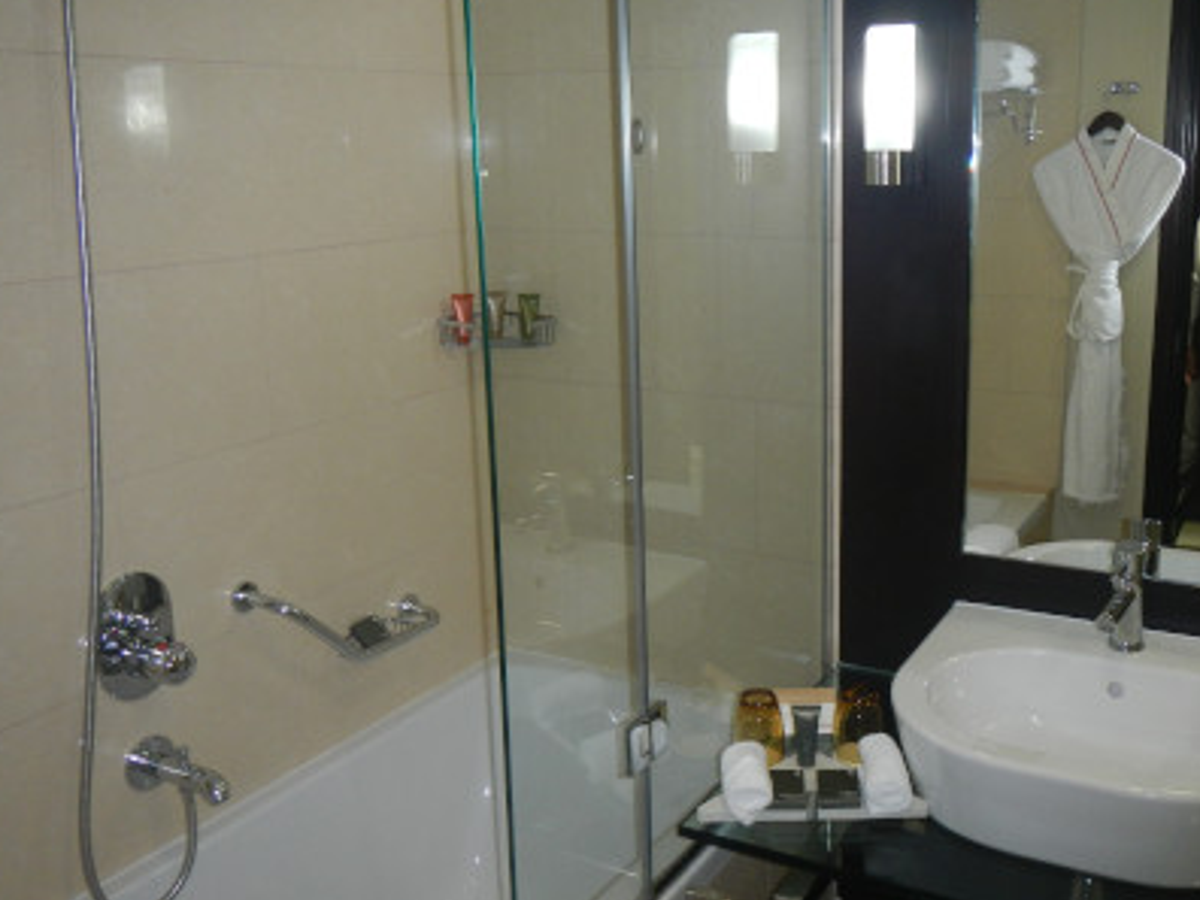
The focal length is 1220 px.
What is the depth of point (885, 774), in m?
1.729
